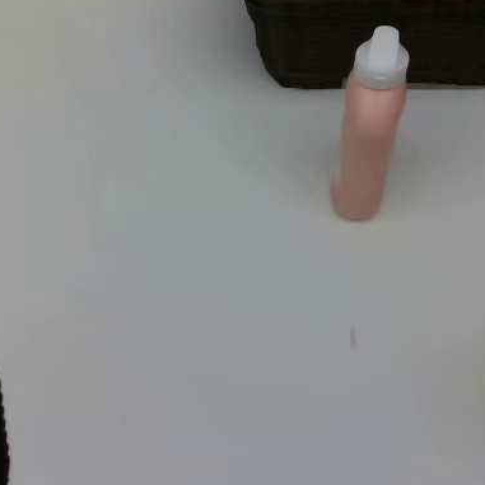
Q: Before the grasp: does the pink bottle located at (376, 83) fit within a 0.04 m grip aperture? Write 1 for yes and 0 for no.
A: 1
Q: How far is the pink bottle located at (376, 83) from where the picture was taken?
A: around 0.392 m
